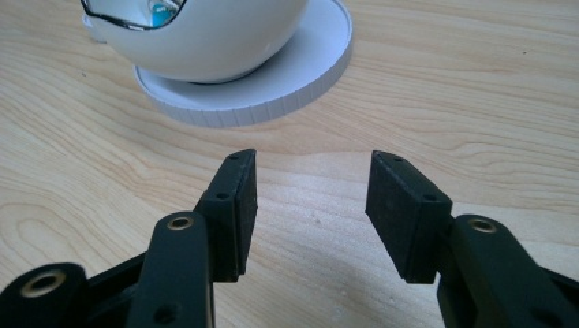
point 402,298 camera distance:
124 millimeters
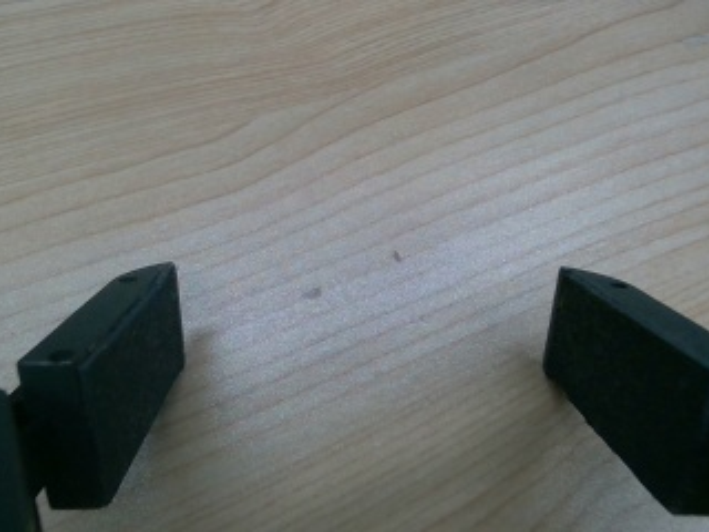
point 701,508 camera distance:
67 millimeters
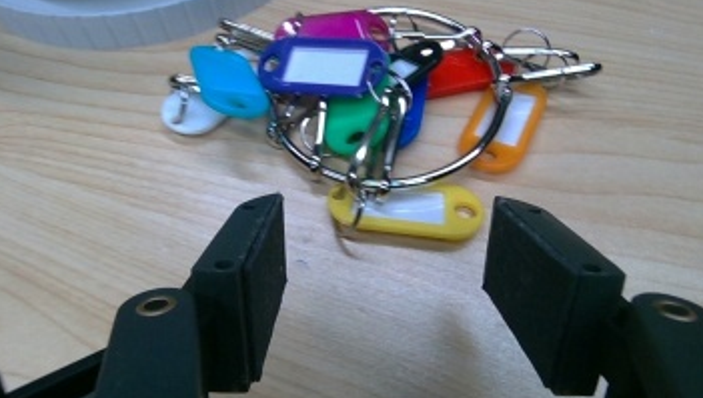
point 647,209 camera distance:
139 millimeters
